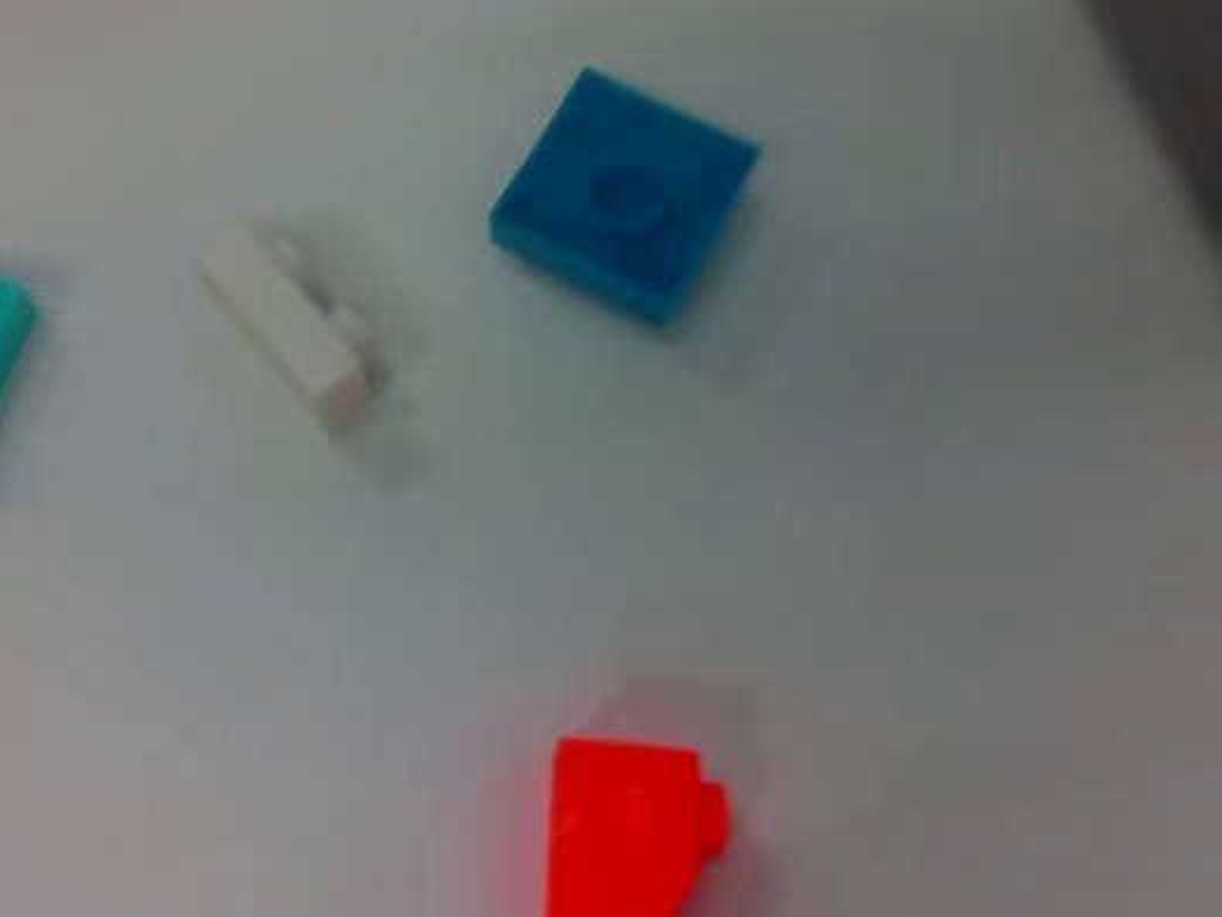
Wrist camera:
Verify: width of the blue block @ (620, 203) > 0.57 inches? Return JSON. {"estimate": true}
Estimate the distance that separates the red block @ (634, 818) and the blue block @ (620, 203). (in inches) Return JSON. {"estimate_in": 4}
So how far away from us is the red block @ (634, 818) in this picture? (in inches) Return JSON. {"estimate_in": 7}
